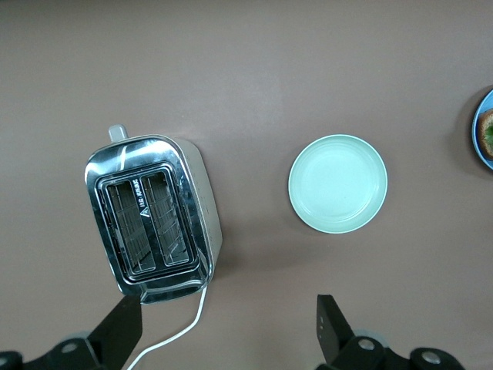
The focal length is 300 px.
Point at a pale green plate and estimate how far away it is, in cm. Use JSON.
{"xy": [337, 176], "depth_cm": 60.7}
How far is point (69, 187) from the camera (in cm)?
61.3
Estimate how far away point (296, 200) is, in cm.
60.5
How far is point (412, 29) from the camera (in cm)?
57.7
